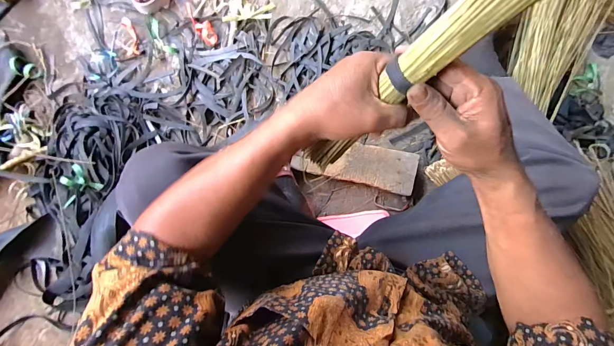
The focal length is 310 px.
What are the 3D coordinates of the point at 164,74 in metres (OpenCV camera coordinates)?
(-0.397, -0.275, 0.871)

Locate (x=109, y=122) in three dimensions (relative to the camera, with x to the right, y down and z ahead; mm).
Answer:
(-508, -130, 803)

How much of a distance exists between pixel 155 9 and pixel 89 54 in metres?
0.226

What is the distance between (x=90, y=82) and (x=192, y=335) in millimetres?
858

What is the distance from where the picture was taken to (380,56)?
306 millimetres

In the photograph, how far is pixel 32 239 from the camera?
0.788 m

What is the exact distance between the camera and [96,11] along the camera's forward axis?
0.854 meters

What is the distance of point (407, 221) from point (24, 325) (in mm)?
936

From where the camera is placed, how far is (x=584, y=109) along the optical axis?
32.06 inches

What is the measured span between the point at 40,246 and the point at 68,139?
0.929 feet

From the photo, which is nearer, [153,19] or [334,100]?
[334,100]

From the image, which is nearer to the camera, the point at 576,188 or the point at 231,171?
the point at 231,171

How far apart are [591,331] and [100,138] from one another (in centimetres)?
95.3

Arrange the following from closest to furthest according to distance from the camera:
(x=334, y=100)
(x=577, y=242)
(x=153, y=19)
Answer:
(x=334, y=100)
(x=577, y=242)
(x=153, y=19)

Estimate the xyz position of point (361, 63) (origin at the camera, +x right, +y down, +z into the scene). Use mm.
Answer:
(52, -105, 299)

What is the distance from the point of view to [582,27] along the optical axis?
772mm

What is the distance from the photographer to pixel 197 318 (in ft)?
0.888

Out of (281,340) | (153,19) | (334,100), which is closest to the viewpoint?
(281,340)

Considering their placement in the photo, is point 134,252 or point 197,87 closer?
point 134,252

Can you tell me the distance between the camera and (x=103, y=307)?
0.879 ft

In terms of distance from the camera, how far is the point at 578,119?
0.808 metres

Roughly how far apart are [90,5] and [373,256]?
978 mm

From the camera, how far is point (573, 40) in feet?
2.511
